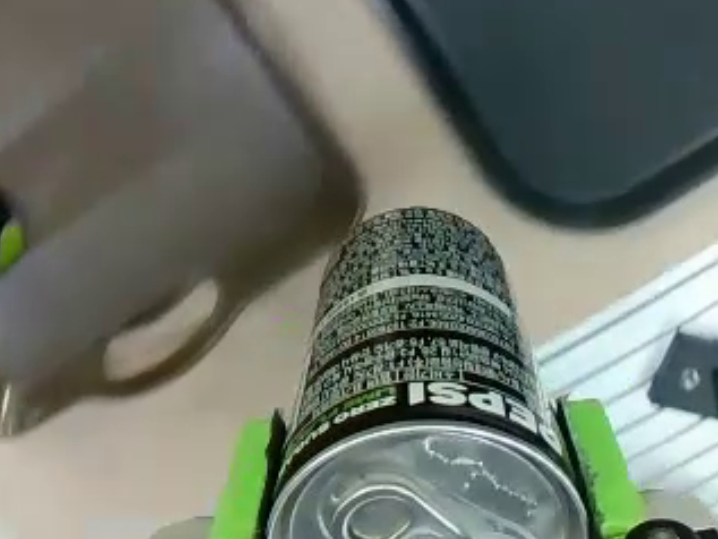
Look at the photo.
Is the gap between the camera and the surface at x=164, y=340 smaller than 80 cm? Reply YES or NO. YES
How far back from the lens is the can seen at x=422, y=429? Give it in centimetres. ~11.3 cm
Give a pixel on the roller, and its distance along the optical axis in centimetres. I don't see any roller in this image.
